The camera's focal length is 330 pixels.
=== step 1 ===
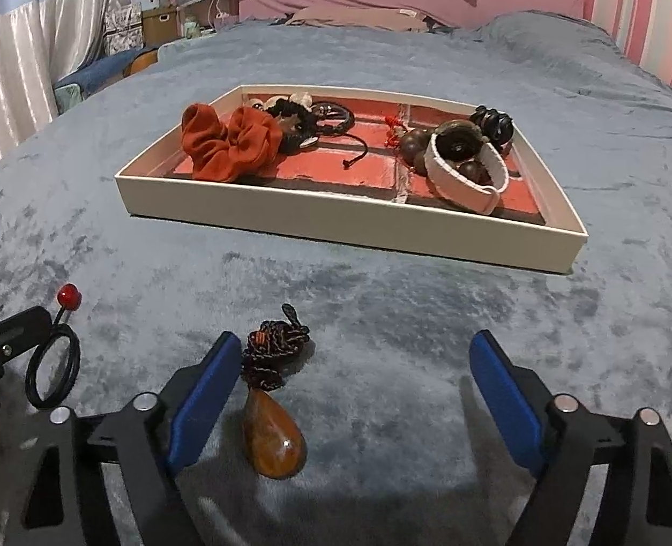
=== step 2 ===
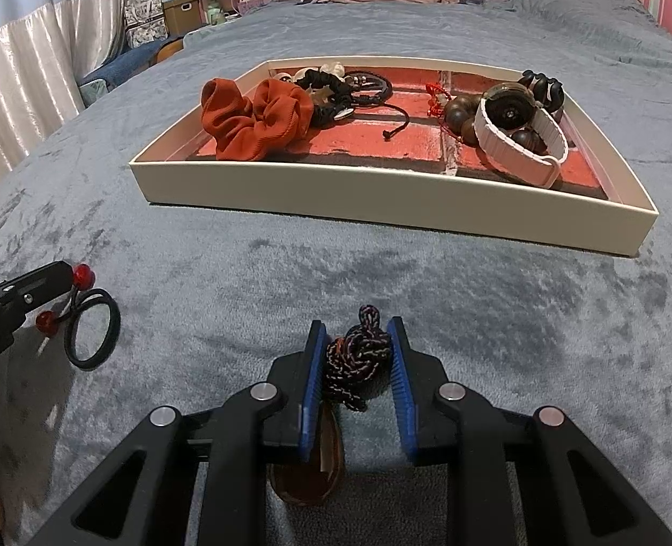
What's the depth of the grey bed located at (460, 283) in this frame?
I'd say 14.3 centimetres.
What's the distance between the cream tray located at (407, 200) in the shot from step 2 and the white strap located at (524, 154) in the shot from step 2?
approx 8.6 centimetres
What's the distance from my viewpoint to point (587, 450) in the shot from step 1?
The depth is 4.9 centimetres.
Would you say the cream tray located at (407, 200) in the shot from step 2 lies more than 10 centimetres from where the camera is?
Yes.
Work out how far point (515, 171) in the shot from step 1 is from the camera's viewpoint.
The depth is 27.8 centimetres.
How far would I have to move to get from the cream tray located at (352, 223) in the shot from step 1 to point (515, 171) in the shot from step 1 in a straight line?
I get 20.1 centimetres.
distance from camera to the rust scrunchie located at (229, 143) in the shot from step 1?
That's 24.4 centimetres.
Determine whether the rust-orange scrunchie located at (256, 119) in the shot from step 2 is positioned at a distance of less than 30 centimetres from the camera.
Yes.
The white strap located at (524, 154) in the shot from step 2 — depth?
The white strap located at (524, 154) in the shot from step 2 sits about 16.4 centimetres away.
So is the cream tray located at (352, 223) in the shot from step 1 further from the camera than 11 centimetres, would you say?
Yes.
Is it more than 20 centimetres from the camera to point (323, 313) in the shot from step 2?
No.
